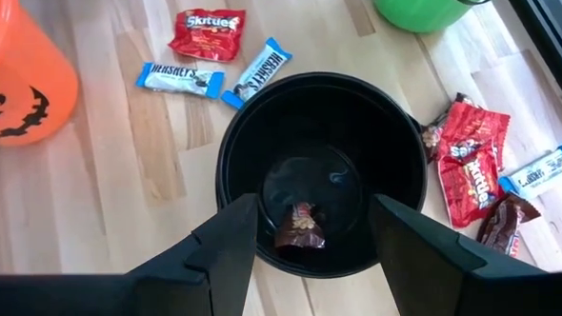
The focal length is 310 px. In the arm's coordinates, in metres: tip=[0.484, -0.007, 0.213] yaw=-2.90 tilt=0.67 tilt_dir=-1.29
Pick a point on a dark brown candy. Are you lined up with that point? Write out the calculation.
Dark brown candy: at (301, 227)
Spot straight below the gripper: (311, 237)
Gap right in the image: about -0.007 m
Gap up in the image: about 0.008 m
Image right, in the arm's axes = (cos(yaw), sin(yaw)) = (cos(-2.90), sin(-2.90)) = (-0.971, -0.239)
Image up, in the arm's axes = (-sin(yaw), cos(yaw)) = (0.239, -0.971)
Move = gap right * image right + gap up * image up = -0.007 * (-0.971, -0.239) + 0.008 * (0.239, -0.971) = (0.009, -0.006) m
Target = tip + move = (0.484, -0.007) + (0.009, -0.006) = (0.493, -0.013) m
Distance to move = sqrt(0.009^2 + (-0.006)^2) = 0.011 m
Lined up (within 0.02 m)? 0.011 < 0.02, so yes
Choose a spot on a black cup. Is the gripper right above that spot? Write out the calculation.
Black cup: at (321, 170)
Spot straight below the gripper: (311, 237)
Gap right in the image: about 0.014 m
Gap up in the image: about 0.074 m
Image right, in the arm's axes = (cos(yaw), sin(yaw)) = (cos(-2.90), sin(-2.90)) = (-0.971, -0.239)
Image up, in the arm's axes = (-sin(yaw), cos(yaw)) = (0.239, -0.971)
Move = gap right * image right + gap up * image up = 0.014 * (-0.971, -0.239) + 0.074 * (0.239, -0.971) = (0.004, -0.075) m
Target = tip + move = (0.484, -0.007) + (0.004, -0.075) = (0.488, -0.082) m
Distance to move = sqrt(0.004^2 + (-0.075)^2) = 0.075 m
Lined up (within 0.02 m)? 0.075 >= 0.02, so no
